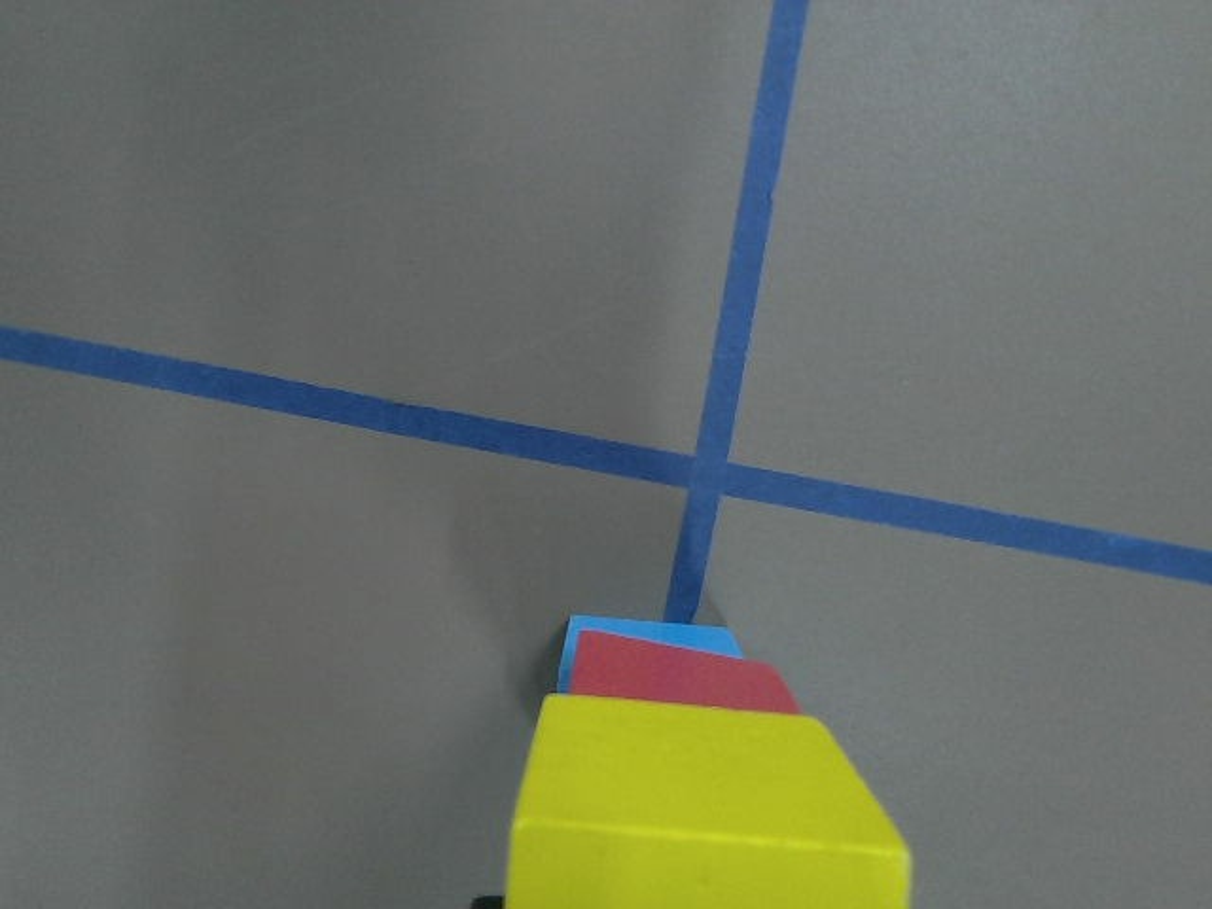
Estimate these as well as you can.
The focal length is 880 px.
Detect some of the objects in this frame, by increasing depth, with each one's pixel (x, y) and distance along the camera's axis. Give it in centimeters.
red block: [605, 665]; 20.5 cm
blue block: [718, 641]; 24.7 cm

